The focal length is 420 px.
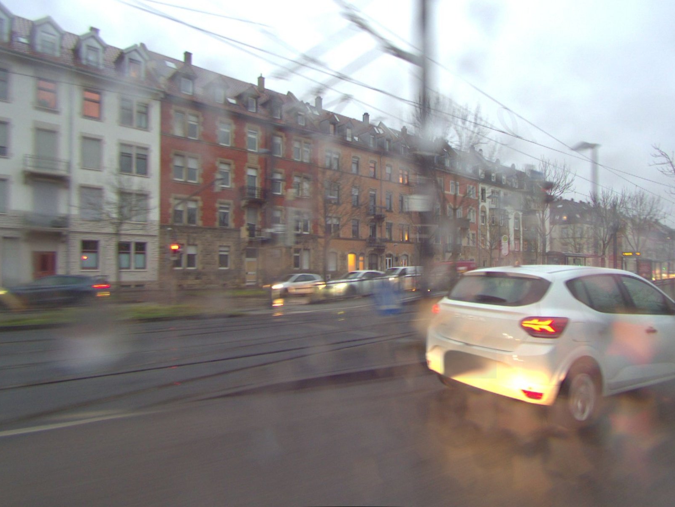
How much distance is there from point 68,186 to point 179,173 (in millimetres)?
9966

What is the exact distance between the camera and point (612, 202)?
37.0 meters

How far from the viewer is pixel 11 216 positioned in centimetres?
2792

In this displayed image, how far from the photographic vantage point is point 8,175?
91.4 ft

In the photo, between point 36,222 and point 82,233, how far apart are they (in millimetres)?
2850

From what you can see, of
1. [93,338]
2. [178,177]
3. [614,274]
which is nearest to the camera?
[614,274]

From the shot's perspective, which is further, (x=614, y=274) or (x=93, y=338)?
(x=93, y=338)

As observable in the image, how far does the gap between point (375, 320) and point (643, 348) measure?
355 cm

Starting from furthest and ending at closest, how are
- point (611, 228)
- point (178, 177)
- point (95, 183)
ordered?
1. point (611, 228)
2. point (178, 177)
3. point (95, 183)

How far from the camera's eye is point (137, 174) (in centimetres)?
3270

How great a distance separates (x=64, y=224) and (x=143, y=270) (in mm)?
6085

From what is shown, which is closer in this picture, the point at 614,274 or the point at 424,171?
the point at 614,274

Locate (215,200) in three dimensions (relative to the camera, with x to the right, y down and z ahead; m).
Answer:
(-10.52, -4.41, 36.72)

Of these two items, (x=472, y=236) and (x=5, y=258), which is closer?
(x=5, y=258)

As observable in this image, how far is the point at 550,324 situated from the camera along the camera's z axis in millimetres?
3642

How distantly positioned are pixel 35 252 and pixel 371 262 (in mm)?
30216

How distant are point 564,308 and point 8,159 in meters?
34.1

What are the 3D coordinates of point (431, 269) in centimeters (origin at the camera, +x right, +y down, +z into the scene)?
(148, 25, 646)

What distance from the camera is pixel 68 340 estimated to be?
351 inches

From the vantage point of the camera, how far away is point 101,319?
11.3 m

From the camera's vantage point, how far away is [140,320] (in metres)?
11.8

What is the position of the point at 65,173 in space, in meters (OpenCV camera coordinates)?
(-18.31, -5.17, 28.97)

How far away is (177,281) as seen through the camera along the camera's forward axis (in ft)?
113
